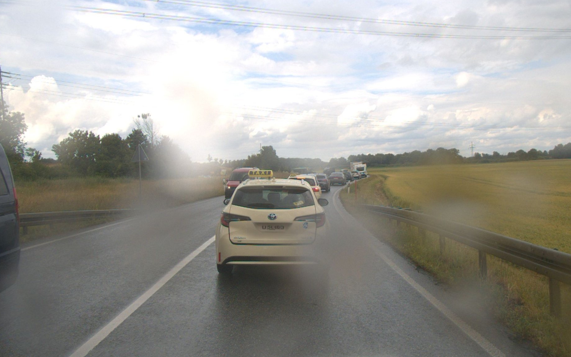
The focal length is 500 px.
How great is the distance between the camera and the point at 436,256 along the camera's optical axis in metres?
8.79

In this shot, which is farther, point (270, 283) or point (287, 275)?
point (287, 275)

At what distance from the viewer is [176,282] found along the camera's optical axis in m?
7.10

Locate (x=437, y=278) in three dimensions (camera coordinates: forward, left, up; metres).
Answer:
(7.49, -2.29, -1.43)

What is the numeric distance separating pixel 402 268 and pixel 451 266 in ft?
2.61

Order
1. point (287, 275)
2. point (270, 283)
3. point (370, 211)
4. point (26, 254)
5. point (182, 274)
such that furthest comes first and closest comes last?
point (370, 211), point (182, 274), point (287, 275), point (270, 283), point (26, 254)

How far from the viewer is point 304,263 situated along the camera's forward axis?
683 centimetres

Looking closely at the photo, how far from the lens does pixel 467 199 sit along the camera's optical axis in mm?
35907

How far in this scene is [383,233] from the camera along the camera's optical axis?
12614 mm

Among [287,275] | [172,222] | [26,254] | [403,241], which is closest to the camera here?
[26,254]

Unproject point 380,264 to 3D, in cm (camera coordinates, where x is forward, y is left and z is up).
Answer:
(866, -164, -142)

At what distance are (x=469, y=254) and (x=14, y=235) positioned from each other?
23.7 feet

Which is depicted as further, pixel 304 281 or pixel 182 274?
pixel 182 274

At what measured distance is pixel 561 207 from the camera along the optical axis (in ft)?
88.3

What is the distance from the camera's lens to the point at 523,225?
1949 cm

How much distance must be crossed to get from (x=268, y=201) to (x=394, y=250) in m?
3.21

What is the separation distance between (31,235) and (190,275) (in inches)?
103

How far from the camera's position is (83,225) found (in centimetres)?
1473

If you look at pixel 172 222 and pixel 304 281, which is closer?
pixel 304 281

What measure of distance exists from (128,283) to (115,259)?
2089 mm

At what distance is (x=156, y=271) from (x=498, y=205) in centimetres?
2593

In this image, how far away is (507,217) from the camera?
74.9 feet

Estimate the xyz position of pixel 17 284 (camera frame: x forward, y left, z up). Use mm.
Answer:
(5142, 2724, -1032)
